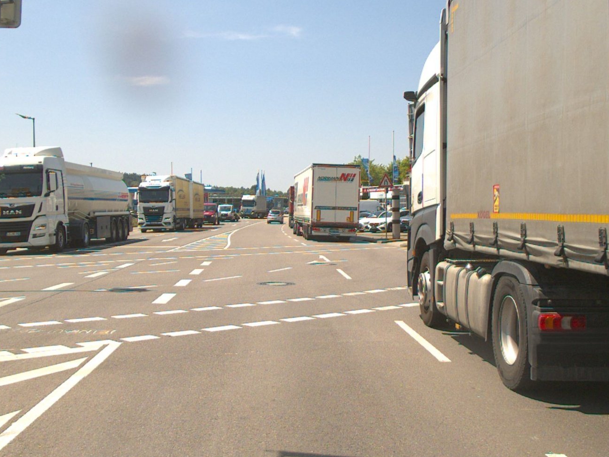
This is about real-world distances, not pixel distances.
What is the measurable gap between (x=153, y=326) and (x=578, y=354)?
5.83 m

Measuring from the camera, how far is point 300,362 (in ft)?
25.3

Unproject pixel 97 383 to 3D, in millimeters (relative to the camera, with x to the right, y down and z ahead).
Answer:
(-1850, 1316, 6720)

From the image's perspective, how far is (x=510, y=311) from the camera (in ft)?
23.0

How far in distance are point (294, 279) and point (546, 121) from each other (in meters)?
11.2

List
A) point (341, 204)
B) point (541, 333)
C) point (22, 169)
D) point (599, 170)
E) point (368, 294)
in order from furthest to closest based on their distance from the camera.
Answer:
point (341, 204) → point (22, 169) → point (368, 294) → point (541, 333) → point (599, 170)

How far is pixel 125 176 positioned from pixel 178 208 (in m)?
16.2

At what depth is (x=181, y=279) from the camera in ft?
55.1

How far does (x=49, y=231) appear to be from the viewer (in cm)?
2720

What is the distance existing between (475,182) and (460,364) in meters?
1.77

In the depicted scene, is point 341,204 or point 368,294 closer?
point 368,294

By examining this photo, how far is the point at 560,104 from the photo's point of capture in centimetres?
563

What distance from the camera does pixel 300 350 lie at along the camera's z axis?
8.31m

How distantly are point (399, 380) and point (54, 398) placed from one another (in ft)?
9.85

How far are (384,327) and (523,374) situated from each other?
365 centimetres

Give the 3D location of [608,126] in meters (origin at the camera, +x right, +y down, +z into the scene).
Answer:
(1.93, -0.62, 4.86)

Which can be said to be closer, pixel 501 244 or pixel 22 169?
pixel 501 244

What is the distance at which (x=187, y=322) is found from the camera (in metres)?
10.3

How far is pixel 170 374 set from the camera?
711cm

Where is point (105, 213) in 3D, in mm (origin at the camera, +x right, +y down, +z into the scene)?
(-9360, -657, 35146)

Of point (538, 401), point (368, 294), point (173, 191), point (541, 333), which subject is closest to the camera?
point (538, 401)

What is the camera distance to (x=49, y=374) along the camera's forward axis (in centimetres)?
700

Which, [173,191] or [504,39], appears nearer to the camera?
[504,39]
